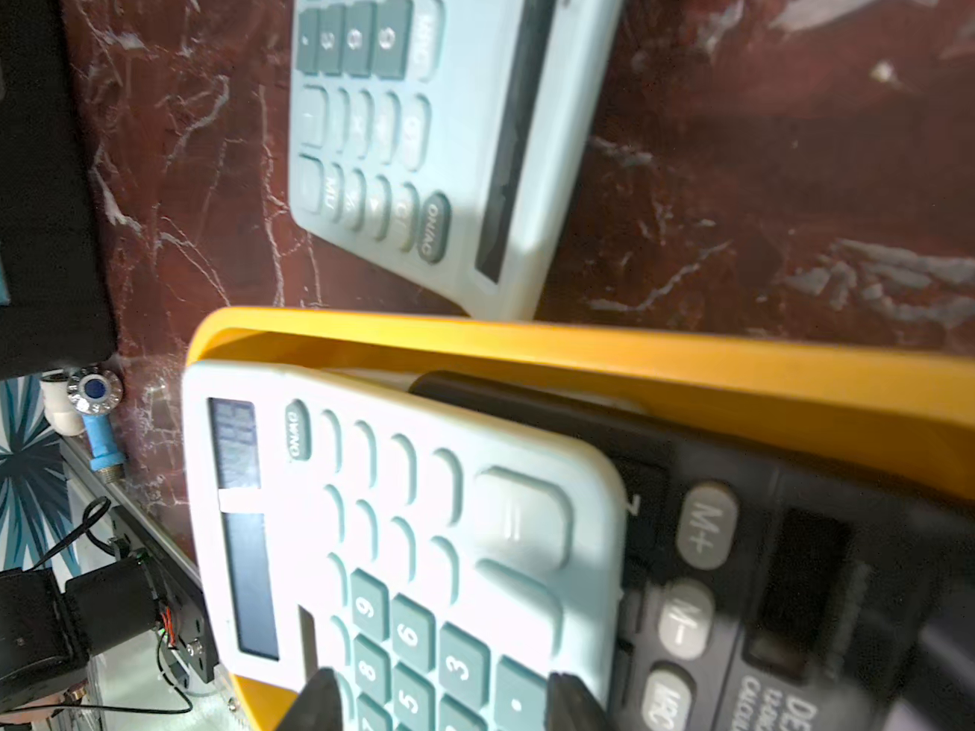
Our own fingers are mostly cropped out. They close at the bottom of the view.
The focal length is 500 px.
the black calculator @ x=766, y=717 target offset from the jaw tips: 65 mm right, 7 mm down, 2 mm forward
